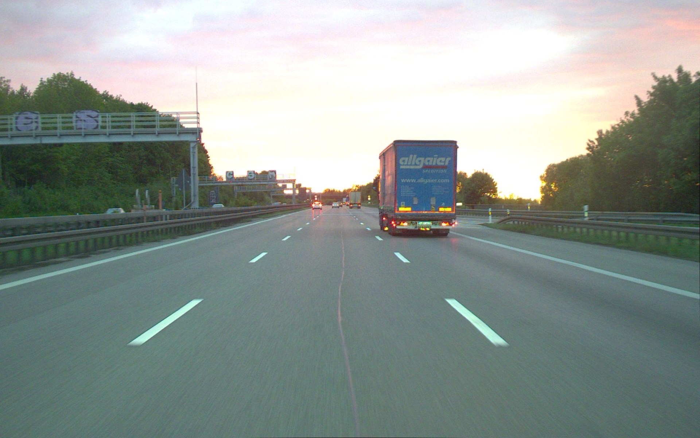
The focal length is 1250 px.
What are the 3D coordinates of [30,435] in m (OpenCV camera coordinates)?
(-2.07, 1.43, 8.14)

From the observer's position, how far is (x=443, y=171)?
50627 millimetres

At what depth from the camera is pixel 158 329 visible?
14782mm

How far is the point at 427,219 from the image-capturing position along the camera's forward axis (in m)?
50.8

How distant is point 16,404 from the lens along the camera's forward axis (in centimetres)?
935

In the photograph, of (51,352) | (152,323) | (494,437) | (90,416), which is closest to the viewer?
(494,437)

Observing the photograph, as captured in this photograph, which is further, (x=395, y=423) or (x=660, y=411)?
(x=660, y=411)

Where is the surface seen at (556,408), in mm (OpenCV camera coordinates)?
(1544, 1419, 9235)

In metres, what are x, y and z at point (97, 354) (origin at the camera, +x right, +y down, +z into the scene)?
(-2.48, 1.38, 12.36)

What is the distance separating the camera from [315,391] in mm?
10003

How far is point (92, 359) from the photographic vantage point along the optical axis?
39.2ft

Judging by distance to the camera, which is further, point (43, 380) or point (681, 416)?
point (43, 380)

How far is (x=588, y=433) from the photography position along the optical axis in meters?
8.33

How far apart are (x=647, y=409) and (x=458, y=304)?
9.25 meters

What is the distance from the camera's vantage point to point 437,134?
5071cm

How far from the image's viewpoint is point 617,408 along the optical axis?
919 centimetres

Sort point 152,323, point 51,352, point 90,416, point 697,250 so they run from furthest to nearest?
point 697,250 → point 152,323 → point 51,352 → point 90,416

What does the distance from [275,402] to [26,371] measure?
287cm

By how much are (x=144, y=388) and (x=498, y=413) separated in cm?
295

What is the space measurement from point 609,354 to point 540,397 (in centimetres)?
313

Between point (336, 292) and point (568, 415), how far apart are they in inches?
474

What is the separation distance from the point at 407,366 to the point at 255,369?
144cm

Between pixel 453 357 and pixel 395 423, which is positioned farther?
pixel 453 357
